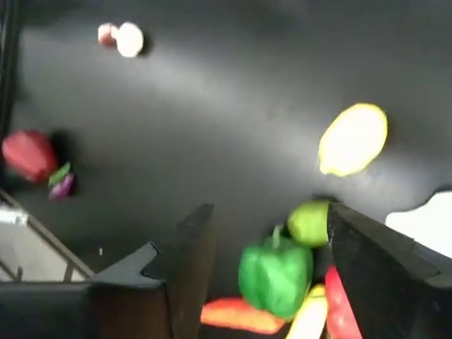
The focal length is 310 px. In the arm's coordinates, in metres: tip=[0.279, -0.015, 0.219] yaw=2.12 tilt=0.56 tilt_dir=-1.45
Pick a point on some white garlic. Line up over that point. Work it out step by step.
White garlic: pixel (440, 226)
Spot straight below the gripper: (367, 164)
Gap right in the image ≈ 0.058 m
Gap up in the image ≈ -0.046 m
Image right, in the arm's axes = (cos(yaw), sin(yaw)) = (cos(2.12), sin(2.12)) = (-0.522, 0.853)
Image up, in the arm's axes = (-sin(yaw), cos(yaw)) = (-0.853, -0.522)
Move = gap right × image right + gap up × image up = 0.058 × (-0.522, 0.853) + (-0.046) × (-0.853, -0.522) = (0.009, 0.073) m
Target = tip + move = (0.279, -0.015) + (0.009, 0.073) = (0.288, 0.058) m
Length of the move = √(0.009² + 0.073²) = 0.074 m
Already lined up (within 0.02 m)? 0.074 ≥ 0.02, so no
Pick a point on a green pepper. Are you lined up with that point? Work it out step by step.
Green pepper: pixel (275, 273)
Spot straight below the gripper: (367, 164)
Gap right in the image ≈ -0.073 m
Gap up in the image ≈ -0.108 m
Image right, in the arm's axes = (cos(yaw), sin(yaw)) = (cos(2.12), sin(2.12)) = (-0.522, 0.853)
Image up, in the arm's axes = (-sin(yaw), cos(yaw)) = (-0.853, -0.522)
Move = gap right × image right + gap up × image up = -0.073 × (-0.522, 0.853) + (-0.108) × (-0.853, -0.522) = (0.130, -0.006) m
Target = tip + move = (0.279, -0.015) + (0.130, -0.006) = (0.409, -0.021) m
Length of the move = √(0.130² + (-0.006)²) = 0.130 m
Lined up (within 0.02 m)? 0.130 ≥ 0.02, so no
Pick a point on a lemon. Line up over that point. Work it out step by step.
Lemon: pixel (353, 139)
Spot straight below the gripper: (367, 164)
Gap right in the image ≈ -0.012 m
Gap up in the image ≈ 0.021 m
Image right, in the arm's axes = (cos(yaw), sin(yaw)) = (cos(2.12), sin(2.12)) = (-0.522, 0.853)
Image up, in the arm's axes = (-sin(yaw), cos(yaw)) = (-0.853, -0.522)
Move = gap right × image right + gap up × image up = -0.012 × (-0.522, 0.853) + 0.021 × (-0.853, -0.522) = (-0.012, -0.021) m
Target = tip + move = (0.279, -0.015) + (-0.012, -0.021) = (0.267, -0.036) m
Length of the move = √((-0.012)² + (-0.021)²) = 0.024 m
Already lined up (within 0.02 m)? 0.024 ≥ 0.02, so no
